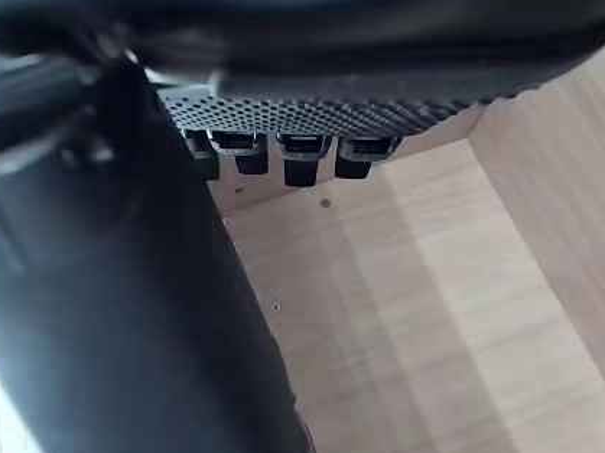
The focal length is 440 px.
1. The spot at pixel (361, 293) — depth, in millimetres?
about 407 millimetres
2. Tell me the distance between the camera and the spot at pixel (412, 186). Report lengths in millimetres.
about 450 millimetres
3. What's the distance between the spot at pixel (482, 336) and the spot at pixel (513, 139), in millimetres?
about 181 millimetres
